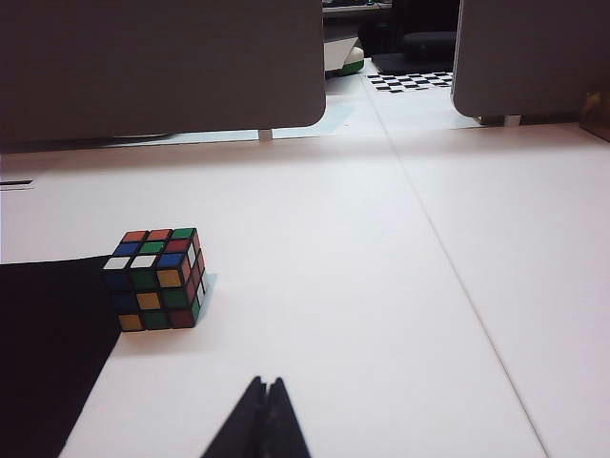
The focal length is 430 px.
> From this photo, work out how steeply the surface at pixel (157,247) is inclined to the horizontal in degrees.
0
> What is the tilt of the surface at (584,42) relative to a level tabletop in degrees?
87
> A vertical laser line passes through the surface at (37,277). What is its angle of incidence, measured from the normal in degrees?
0
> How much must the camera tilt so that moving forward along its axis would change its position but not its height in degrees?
30
